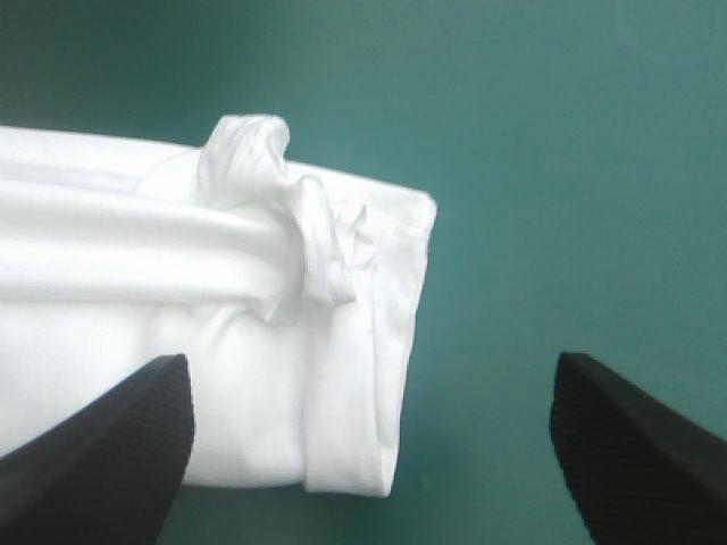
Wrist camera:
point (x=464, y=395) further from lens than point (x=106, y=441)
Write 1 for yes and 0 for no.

1

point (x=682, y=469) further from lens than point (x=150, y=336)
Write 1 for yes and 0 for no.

0

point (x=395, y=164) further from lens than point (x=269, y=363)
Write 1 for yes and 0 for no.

1

